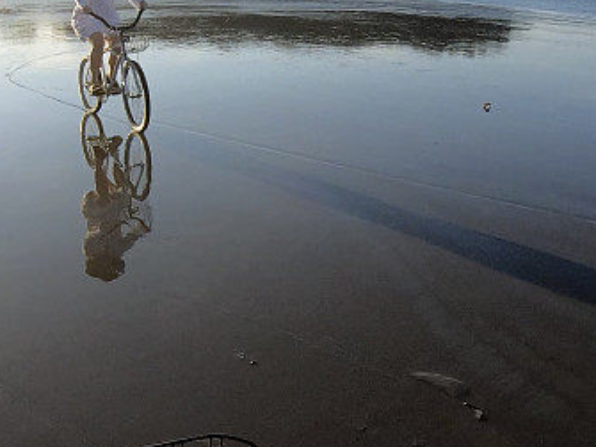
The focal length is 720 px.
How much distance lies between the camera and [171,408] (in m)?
4.41

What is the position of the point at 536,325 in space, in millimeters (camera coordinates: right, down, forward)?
(1825, 775, 5433)

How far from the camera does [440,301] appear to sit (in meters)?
5.77

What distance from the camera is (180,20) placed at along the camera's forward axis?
25.7m

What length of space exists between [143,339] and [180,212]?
256 cm

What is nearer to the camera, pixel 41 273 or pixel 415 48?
pixel 41 273

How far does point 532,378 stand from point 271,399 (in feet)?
5.79

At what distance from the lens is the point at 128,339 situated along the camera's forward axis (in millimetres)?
5204

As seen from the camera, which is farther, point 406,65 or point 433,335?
point 406,65

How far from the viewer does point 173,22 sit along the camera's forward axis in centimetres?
2503

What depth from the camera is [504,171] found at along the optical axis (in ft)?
29.9

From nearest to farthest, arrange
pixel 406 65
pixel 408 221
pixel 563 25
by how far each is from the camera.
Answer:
pixel 408 221
pixel 406 65
pixel 563 25

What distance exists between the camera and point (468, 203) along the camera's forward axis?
7.95 metres

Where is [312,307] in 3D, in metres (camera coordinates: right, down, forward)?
(0.12, 0.66, 5.68)

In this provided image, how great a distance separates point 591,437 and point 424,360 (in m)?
1.18

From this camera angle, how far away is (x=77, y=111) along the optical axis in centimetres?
1186

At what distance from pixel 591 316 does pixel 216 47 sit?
587 inches

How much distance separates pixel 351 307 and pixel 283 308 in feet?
1.76

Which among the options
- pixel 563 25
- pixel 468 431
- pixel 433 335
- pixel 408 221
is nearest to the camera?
pixel 468 431

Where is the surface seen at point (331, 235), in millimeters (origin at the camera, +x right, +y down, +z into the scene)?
(334, 122, 7020)

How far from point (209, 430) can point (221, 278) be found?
206 centimetres

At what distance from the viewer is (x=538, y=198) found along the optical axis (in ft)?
26.8

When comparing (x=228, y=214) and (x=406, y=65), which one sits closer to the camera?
(x=228, y=214)
